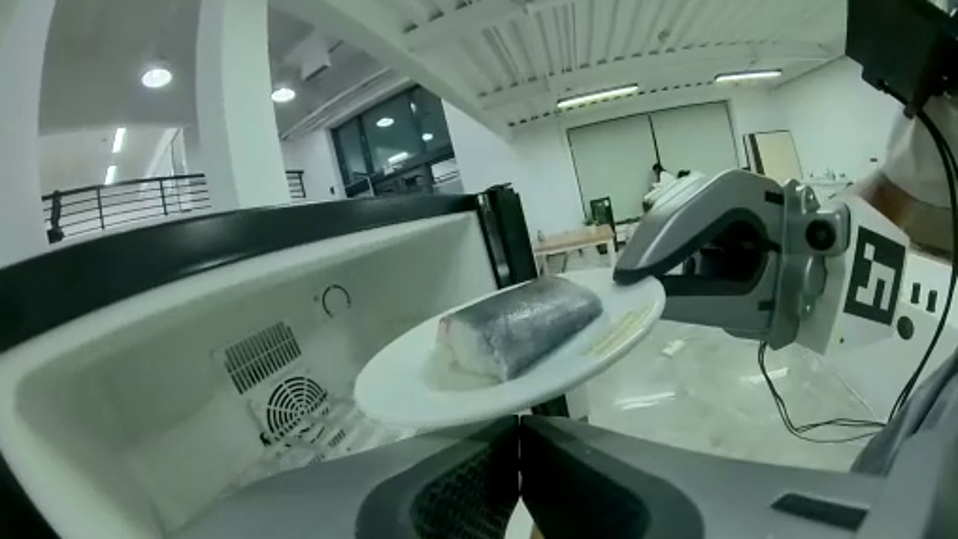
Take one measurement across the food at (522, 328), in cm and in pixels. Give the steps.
True span: about 7.2 cm
Edge pixels: (451, 358), (597, 297)
Apparent span = sqrt((597 - 451)^2 + (358 - 297)^2) = 158 px
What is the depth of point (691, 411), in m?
1.346
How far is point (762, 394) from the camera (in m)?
1.240
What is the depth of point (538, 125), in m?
5.208
